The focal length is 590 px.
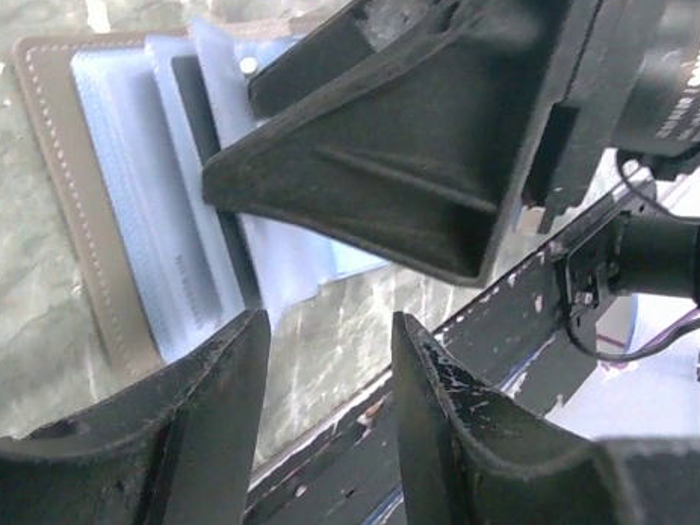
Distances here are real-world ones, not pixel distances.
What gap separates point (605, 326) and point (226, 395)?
1.427ft

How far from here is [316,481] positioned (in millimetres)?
260

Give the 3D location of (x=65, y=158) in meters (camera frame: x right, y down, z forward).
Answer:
(-0.084, -0.031, 0.174)

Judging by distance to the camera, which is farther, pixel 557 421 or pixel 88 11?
pixel 557 421

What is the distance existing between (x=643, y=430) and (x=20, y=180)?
607 mm

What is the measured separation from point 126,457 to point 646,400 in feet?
2.046

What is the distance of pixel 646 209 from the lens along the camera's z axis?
1.688 feet

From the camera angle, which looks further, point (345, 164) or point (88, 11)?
point (88, 11)

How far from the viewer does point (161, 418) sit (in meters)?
0.080

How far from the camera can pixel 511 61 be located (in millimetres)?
130

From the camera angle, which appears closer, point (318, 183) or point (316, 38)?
point (318, 183)

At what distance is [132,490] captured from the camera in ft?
0.222

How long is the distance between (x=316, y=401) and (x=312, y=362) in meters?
0.018

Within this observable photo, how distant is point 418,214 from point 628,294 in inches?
14.79

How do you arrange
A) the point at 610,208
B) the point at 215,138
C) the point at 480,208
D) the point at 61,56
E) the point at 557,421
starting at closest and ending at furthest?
the point at 480,208
the point at 61,56
the point at 215,138
the point at 557,421
the point at 610,208

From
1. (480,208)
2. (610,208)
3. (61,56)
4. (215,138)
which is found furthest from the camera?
(610,208)

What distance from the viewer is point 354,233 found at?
16.0cm

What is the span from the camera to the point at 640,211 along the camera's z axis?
0.504 metres

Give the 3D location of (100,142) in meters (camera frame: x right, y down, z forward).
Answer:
(-0.074, -0.035, 0.175)

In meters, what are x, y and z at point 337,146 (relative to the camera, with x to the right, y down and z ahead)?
(-0.003, -0.030, 0.150)

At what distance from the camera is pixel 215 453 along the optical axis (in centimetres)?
10.0

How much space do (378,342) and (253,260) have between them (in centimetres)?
10.8

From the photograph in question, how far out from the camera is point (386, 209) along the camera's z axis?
0.159 m
